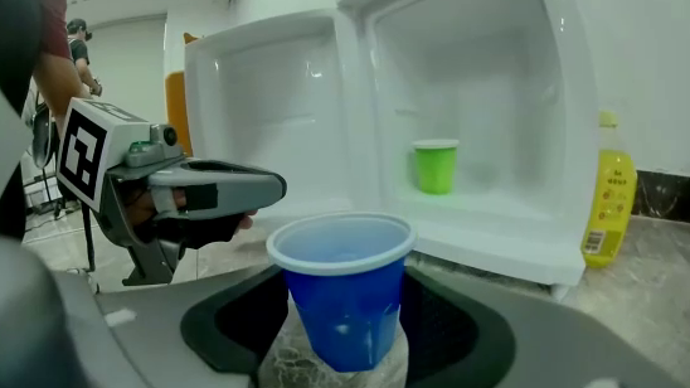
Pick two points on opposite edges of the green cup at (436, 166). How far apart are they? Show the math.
Real size ≈ 6.0 cm
Endpoints: (416, 166), (455, 166)
Apparent size = 455 − 416 = 39 px
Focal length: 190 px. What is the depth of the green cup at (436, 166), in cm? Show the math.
Distance = focal length × real size / apparent size = 190 × 6.0 / 39 = 29.2 cm
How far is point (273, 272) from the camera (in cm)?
7.3
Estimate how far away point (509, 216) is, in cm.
18.5
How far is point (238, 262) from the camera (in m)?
0.28
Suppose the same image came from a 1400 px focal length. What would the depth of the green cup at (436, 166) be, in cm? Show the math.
Distance = focal length × real size / apparent size = 1400 × 6.0 / 39 = 215.4 cm
